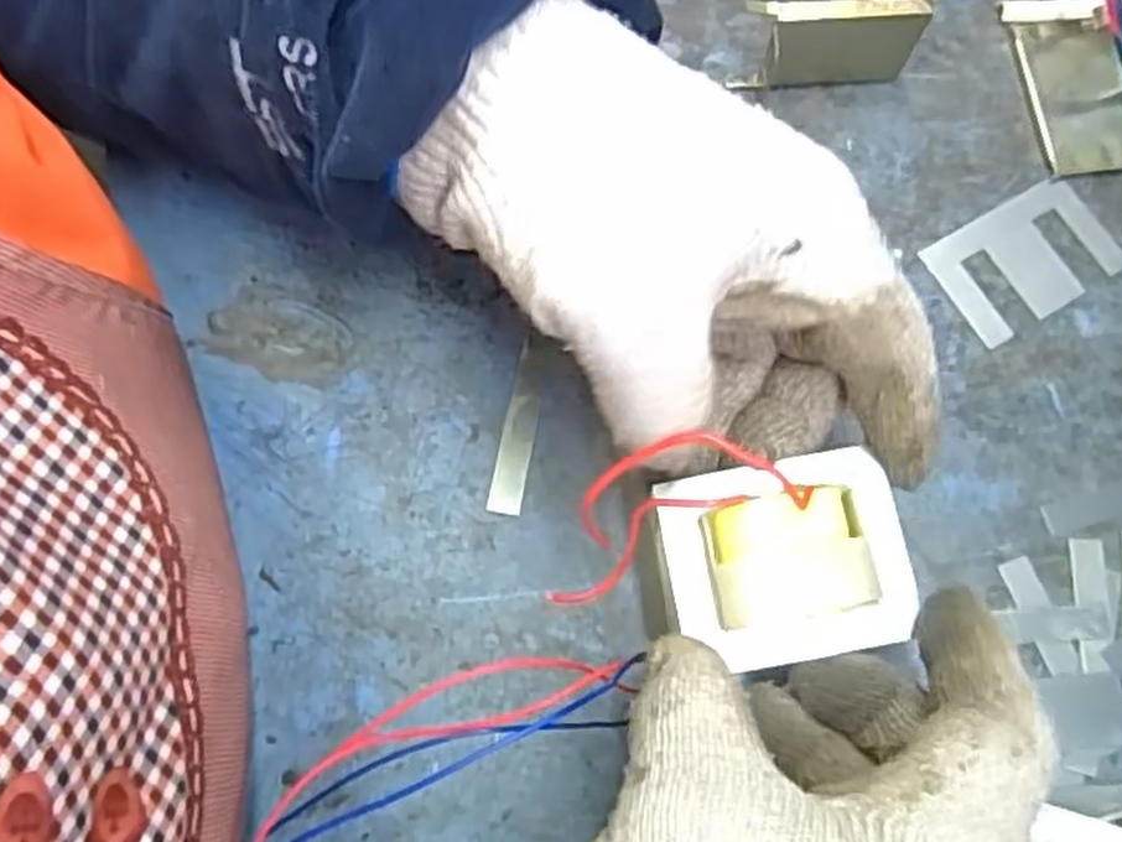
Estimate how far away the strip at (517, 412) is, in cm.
31.9
